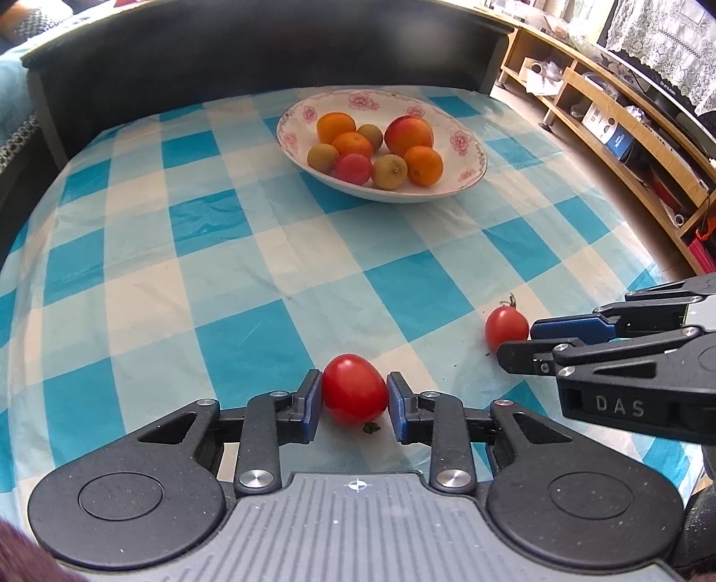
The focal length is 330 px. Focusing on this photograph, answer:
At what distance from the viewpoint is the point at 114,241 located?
196mm

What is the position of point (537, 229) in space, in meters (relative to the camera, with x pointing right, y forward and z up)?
(0.164, 0.266, 0.067)

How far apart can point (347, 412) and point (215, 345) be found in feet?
0.279

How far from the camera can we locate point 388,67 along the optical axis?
36.0 centimetres

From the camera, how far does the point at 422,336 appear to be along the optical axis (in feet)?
0.647

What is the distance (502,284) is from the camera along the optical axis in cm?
22.8

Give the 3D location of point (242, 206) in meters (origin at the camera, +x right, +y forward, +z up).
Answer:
(-0.085, 0.233, 0.072)

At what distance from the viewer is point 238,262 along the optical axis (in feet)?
0.675

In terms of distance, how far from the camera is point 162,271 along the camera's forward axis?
19.1 centimetres

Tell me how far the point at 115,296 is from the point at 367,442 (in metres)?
0.177

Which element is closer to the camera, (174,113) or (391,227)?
(391,227)

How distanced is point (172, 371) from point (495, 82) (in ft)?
1.812

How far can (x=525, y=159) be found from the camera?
328 millimetres

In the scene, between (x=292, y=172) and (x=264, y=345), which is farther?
(x=292, y=172)

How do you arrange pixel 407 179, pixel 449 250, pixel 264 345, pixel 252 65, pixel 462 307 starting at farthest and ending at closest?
pixel 252 65
pixel 407 179
pixel 449 250
pixel 462 307
pixel 264 345

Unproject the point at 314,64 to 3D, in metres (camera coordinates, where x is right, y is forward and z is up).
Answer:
(-0.050, 0.329, 0.290)

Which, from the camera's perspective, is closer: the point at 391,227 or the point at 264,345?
the point at 264,345

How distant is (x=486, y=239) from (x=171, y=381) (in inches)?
9.51

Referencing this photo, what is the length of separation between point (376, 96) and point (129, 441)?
0.358 m

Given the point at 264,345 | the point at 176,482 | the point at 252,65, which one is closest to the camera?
the point at 176,482

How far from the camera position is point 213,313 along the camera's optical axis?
0.601ft

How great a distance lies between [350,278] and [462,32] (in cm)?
39.8

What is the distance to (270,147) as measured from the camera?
280 millimetres
